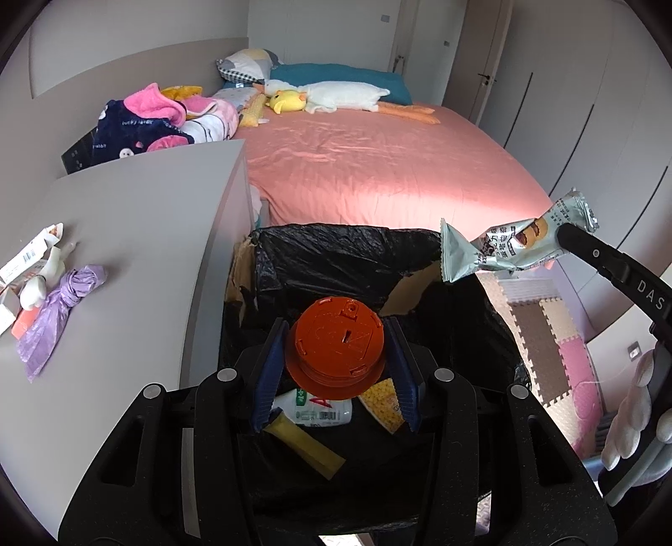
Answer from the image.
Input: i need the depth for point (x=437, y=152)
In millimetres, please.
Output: 1090
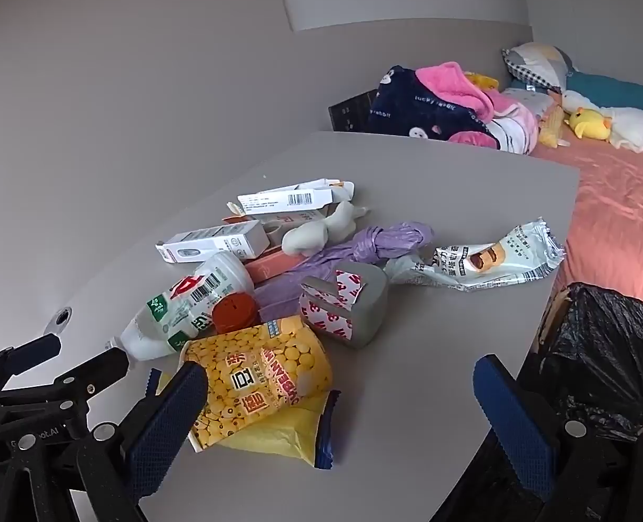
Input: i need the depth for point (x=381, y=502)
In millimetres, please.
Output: 133
